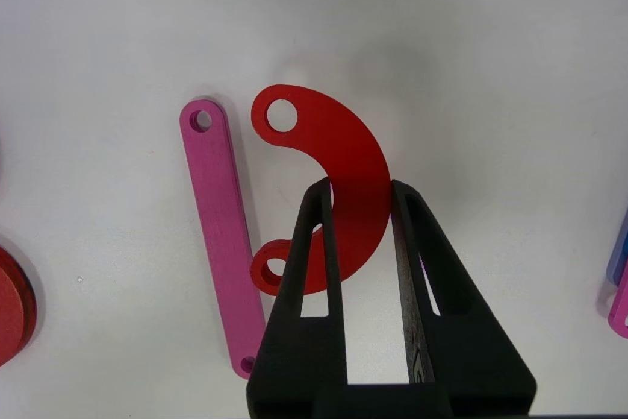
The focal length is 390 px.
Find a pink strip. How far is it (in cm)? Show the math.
Location: (208, 145)
Endpoints: (205, 242), (247, 234)
Apparent size = √((247 - 205)² + (242 - 234)²) = 43 px
Actual size ≈ 1.9 cm
Distance = focal length × actual size / apparent size = 390 × 1.9 / 43 = 17.2 cm
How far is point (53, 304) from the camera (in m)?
0.186
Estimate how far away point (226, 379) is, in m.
0.192
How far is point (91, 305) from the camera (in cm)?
18.5
